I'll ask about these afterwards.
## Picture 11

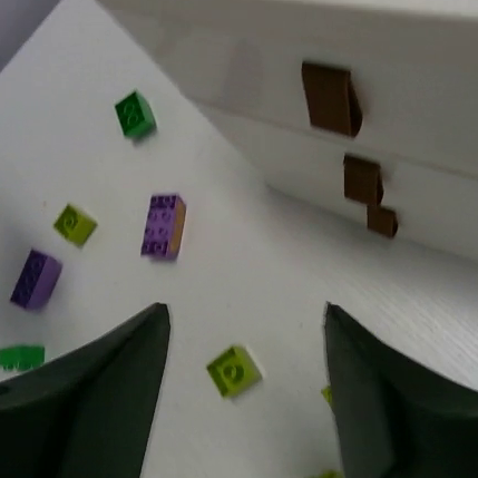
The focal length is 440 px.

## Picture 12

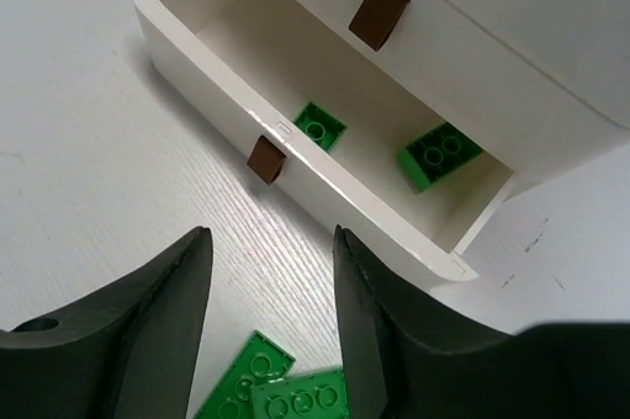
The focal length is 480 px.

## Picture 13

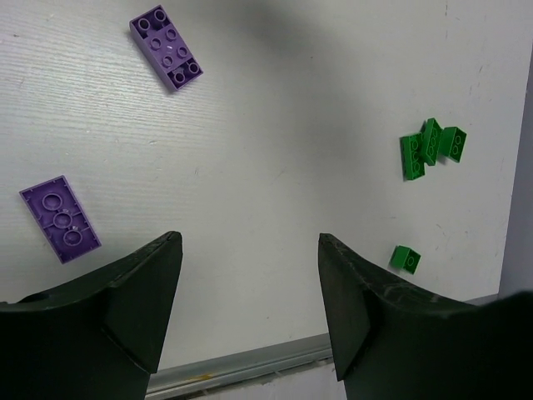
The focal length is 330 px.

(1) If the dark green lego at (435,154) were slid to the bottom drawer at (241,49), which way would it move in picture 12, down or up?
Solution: up
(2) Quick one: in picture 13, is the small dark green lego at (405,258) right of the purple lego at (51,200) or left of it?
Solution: right
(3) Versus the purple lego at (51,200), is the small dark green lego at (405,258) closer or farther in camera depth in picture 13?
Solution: farther
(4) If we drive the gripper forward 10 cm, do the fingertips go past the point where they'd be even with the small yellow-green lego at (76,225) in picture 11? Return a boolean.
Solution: False
